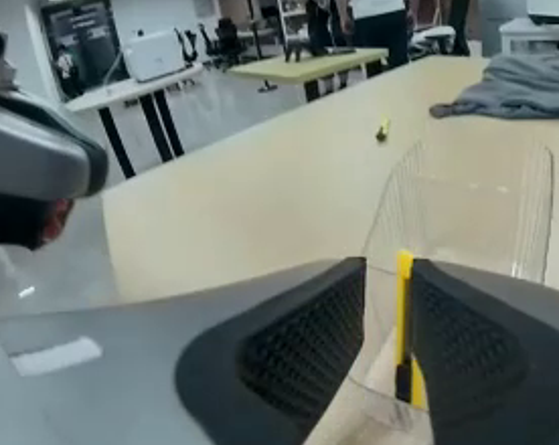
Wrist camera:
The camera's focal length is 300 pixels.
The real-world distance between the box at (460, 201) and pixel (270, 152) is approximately 38.4 centimetres.
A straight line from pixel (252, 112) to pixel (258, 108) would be 12.5 centimetres long.
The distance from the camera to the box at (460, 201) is 18.3 centimetres.
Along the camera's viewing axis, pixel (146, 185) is 54.1 centimetres out.
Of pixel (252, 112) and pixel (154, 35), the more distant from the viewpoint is pixel (252, 112).
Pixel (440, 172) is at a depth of 34.2 centimetres.
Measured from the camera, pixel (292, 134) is 56.5 centimetres away.
